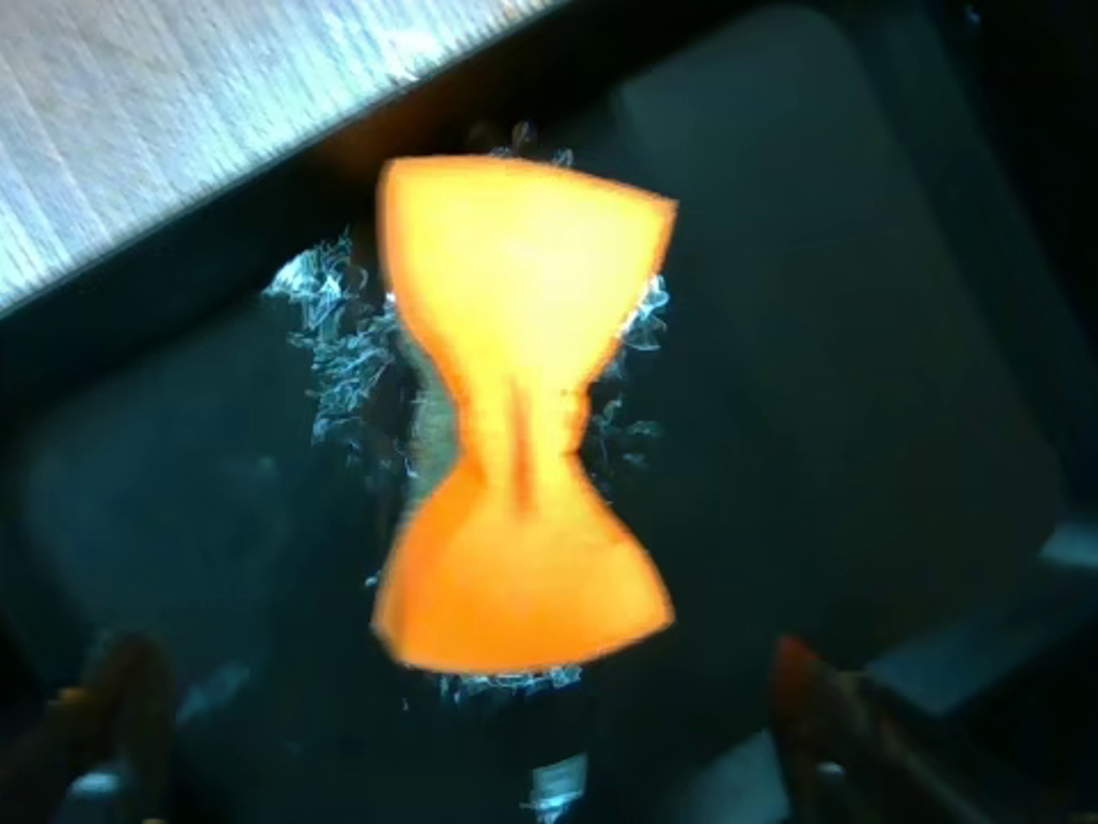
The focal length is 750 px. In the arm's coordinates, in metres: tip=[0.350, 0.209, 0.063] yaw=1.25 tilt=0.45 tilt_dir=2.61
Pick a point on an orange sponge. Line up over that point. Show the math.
Orange sponge: at (522, 591)
Going straight down, the gripper lands at: (444, 601)
Gap right in the image ≈ 0.014 m
Gap up in the image ≈ 0.002 m
Image right, in the arm's axes = (cos(yaw), sin(yaw)) = (cos(1.25), sin(1.25)) = (0.315, 0.949)
Image up, in the arm's axes = (-sin(yaw), cos(yaw)) = (-0.949, 0.315)
Move = gap right × image right + gap up × image up = 0.014 × (0.315, 0.949) + 0.002 × (-0.949, 0.315) = (0.003, 0.014) m
New position = tip + move = (0.350, 0.209) + (0.003, 0.014) = (0.353, 0.223) m
Length of the move = √(0.003² + 0.014²) = 0.014 m
Already lined up (within 0.02 m)? 0.014 < 0.02, so yes
